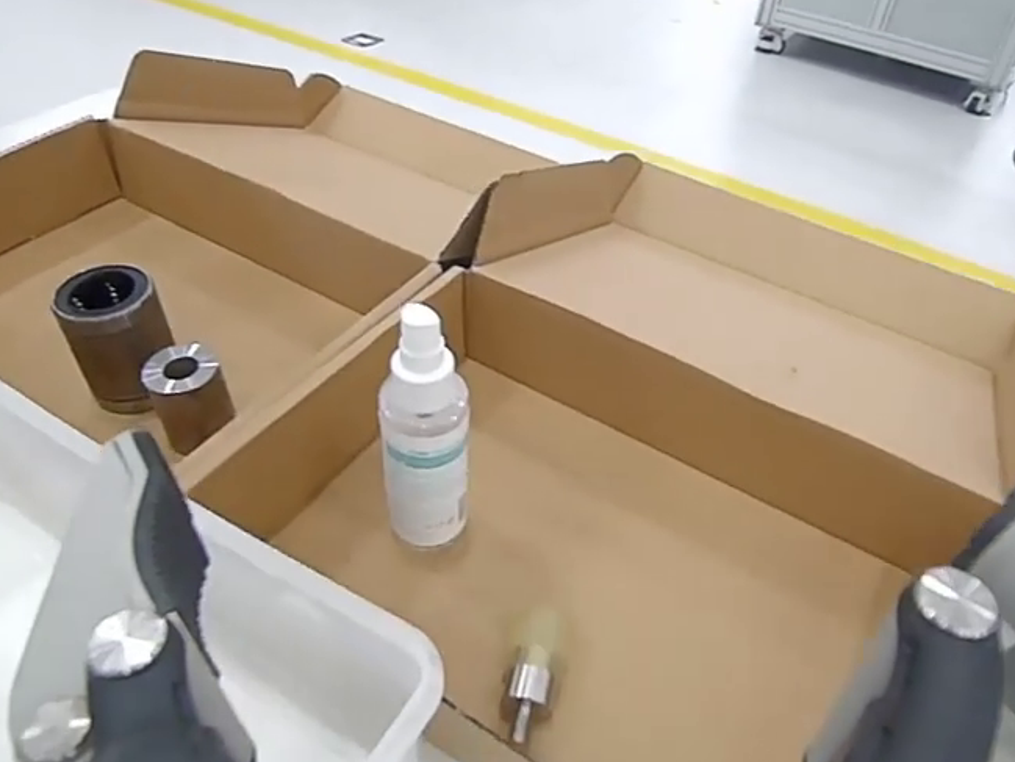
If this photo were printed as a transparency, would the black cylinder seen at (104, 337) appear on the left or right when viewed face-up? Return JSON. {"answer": "left"}
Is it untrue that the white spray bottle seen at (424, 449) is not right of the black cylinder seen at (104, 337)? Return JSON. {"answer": "yes"}
